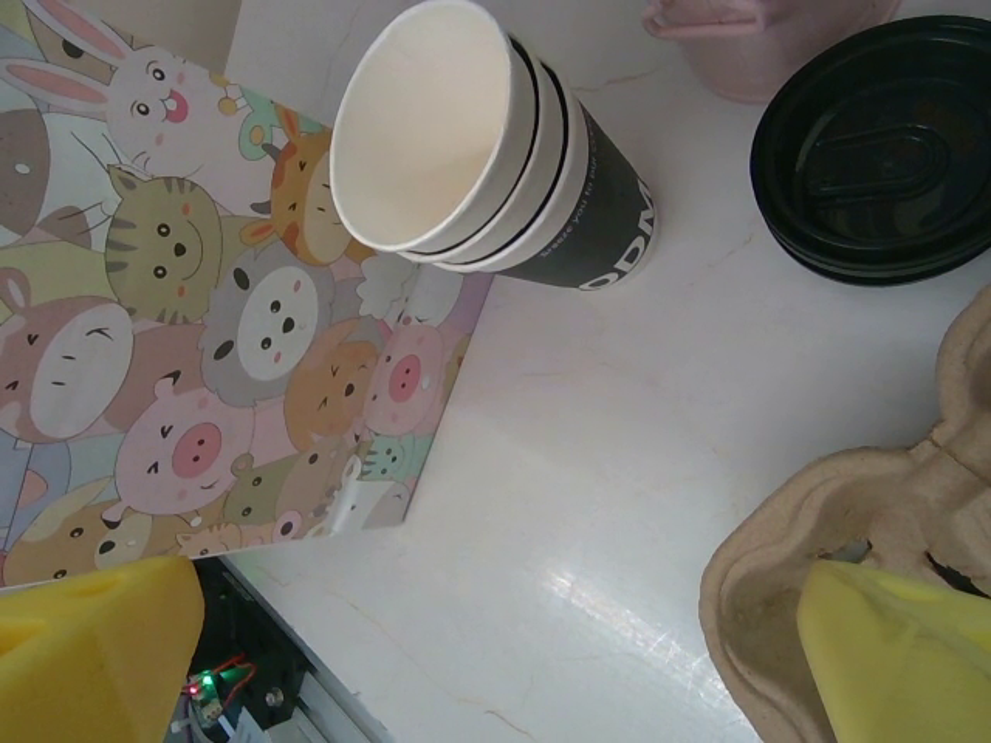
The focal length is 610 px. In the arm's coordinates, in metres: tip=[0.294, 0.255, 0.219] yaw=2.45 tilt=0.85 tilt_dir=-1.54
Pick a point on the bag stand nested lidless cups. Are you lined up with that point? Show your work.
Bag stand nested lidless cups: at (466, 155)
Going straight down, the gripper lands at: (753, 513)
Error right in the picture ≈ -0.101 m
Error up in the picture ≈ 0.147 m
Picture right, in the arm's axes = (cos(yaw), sin(yaw)) = (cos(2.45), sin(2.45)) = (-0.770, 0.638)
Picture up, in the arm's axes = (-sin(yaw), cos(yaw)) = (-0.638, -0.770)
Move = error right × picture right + error up × picture up = -0.101 × (-0.770, 0.638) + 0.147 × (-0.638, -0.770) = (-0.016, -0.178) m
Target = tip + move = (0.294, 0.255) + (-0.016, -0.178) = (0.278, 0.077) m
Length of the move = √((-0.016)² + (-0.178)²) = 0.179 m
Lined up (within 0.02 m)? 0.179 ≥ 0.02, so no
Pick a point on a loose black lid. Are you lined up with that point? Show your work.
Loose black lid: at (875, 147)
Going straight down, the gripper lands at: (753, 513)
Error right in the picture ≈ 0.043 m
Error up in the picture ≈ 0.134 m
Picture right, in the arm's axes = (cos(yaw), sin(yaw)) = (cos(2.45), sin(2.45)) = (-0.770, 0.638)
Picture up, in the arm's axes = (-sin(yaw), cos(yaw)) = (-0.638, -0.770)
Move = error right × picture right + error up × picture up = 0.043 × (-0.770, 0.638) + 0.134 × (-0.638, -0.770) = (-0.119, -0.076) m
Target = tip + move = (0.294, 0.255) + (-0.119, -0.076) = (0.175, 0.179) m
Length of the move = √((-0.119)² + (-0.076)²) = 0.141 m
Lined up (within 0.02 m)? 0.141 ≥ 0.02, so no
